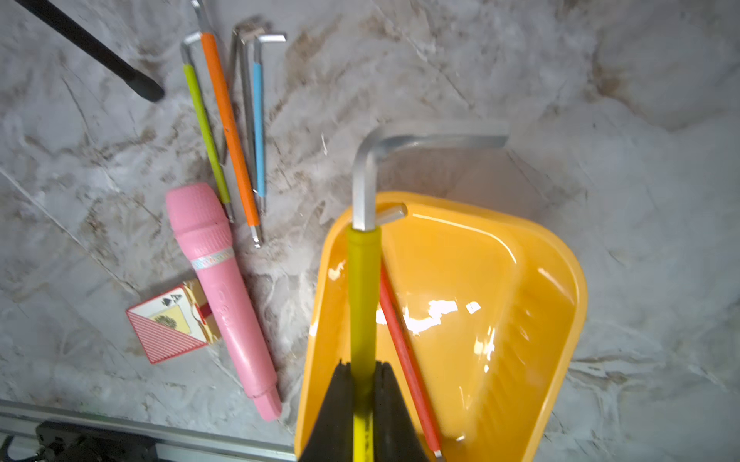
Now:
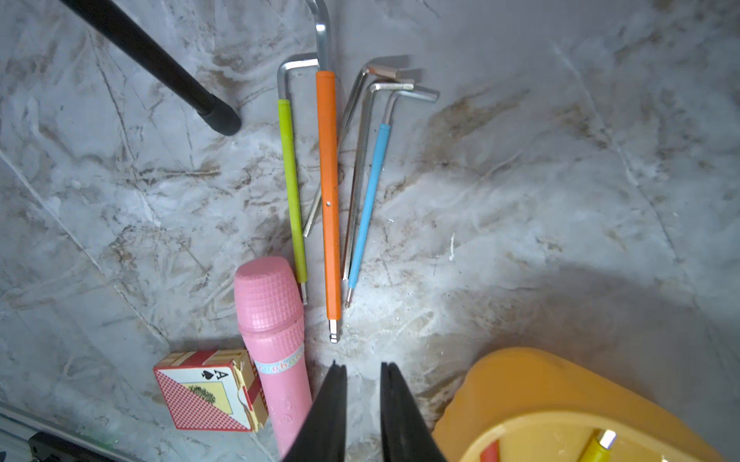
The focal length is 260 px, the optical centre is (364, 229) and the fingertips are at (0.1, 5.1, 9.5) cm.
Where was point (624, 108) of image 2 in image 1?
[402, 10]
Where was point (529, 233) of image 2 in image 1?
[371, 117]
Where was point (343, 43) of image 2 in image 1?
[218, 17]
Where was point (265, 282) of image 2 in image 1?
[185, 191]
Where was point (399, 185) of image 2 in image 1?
[278, 107]
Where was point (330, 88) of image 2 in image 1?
[211, 44]
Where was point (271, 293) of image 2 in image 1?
[191, 198]
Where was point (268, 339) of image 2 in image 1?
[193, 236]
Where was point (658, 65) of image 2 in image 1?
out of view
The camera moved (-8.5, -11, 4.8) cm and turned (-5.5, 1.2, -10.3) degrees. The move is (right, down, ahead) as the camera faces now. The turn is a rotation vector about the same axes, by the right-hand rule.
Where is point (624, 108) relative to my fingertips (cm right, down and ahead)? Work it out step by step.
Match in image 1: (402, 10)
Lens distortion: small
Without the rotation = (402, 10) rotated by (5.5, -1.2, 10.3) degrees = (444, -24)
Shift in x = 444 - 624 = -180 px
Pixels from centre = 444 - 364 = 80 px
Depth = (focal length * move right - pixels from centre * move ahead) / shift = (260 * (-8.5) - 80 * 4.8) / (-180) = (-2210 - 384) / (-180) = -2594 / (-180) = 14.4 cm
Right of the camera: about 14.5 cm
Down from the camera: about -6.3 cm
From the fingertips = (right, down, depth) - fingertips = (14.5, -6.3, 14.4) - (0.1, 5.1, 9.5) = (14.4, -11.4, 4.9) cm
Between the fingers? no
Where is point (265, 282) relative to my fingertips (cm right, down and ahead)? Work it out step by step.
Match in image 1: (185, 191)
Lens distortion: small
Without the rotation = (185, 191) rotated by (5.5, -1.2, 10.3) degrees = (185, 131)
Shift in y = 131 - 282 = -151 px
Pixels from centre = 131 - 229 = -98 px
Depth = (focal length * move down - pixels from centre * move ahead) / shift = (260 * (-11) - (-98) * 4.8) / (-151) = (-2860 - (-470.4)) / (-151) = -2389.6 / (-151) = 15.8 cm
Right of the camera: about -6.1 cm
Down from the camera: about 3.0 cm
From the fingertips = (right, down, depth) - fingertips = (-6.1, 3.0, 15.8) - (0.1, 5.1, 9.5) = (-6.2, -2.1, 6.3) cm
Between the fingers? no
